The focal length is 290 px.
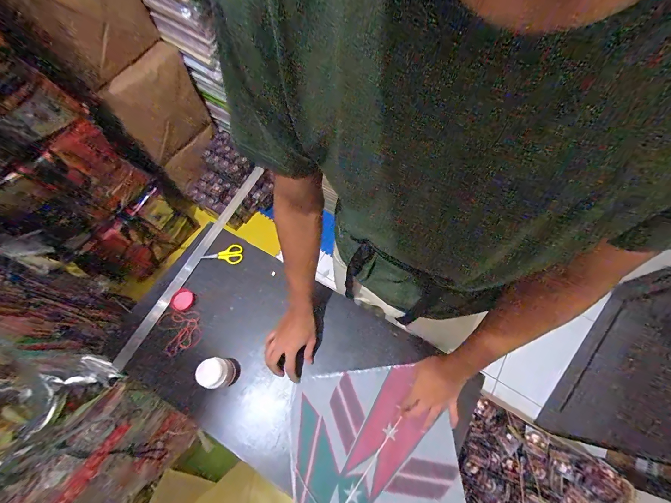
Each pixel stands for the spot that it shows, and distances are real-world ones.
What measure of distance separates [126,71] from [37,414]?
3.807 ft

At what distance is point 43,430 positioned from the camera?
1.730ft

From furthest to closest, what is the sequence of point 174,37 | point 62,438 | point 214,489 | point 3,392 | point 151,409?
point 214,489
point 174,37
point 151,409
point 62,438
point 3,392

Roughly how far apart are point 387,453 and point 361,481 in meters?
0.07

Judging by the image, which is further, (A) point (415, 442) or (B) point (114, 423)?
(B) point (114, 423)

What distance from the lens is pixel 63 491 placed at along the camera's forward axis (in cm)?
64.6

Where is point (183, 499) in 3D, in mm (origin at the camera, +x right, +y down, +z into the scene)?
(-634, 1034, 1193)

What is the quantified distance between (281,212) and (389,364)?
1.380 ft

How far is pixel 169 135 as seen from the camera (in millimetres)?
1335

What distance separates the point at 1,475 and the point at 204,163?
1.29m

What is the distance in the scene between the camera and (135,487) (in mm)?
885

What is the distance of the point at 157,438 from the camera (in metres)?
0.87

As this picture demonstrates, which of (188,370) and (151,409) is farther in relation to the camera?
(151,409)

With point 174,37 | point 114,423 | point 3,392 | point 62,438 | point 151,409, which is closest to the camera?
point 3,392

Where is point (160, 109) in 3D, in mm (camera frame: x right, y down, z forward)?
(-771, -624, 1263)

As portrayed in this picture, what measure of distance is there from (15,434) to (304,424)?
49.1 cm

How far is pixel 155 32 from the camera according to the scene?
4.049 feet

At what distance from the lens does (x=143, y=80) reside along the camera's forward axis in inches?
45.34

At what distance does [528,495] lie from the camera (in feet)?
2.51

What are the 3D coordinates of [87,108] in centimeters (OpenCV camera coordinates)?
(-74.8, -42.9, 86.7)

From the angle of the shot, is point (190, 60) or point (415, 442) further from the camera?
point (190, 60)

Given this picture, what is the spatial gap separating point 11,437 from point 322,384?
0.54m

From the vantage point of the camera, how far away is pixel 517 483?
78.5 cm
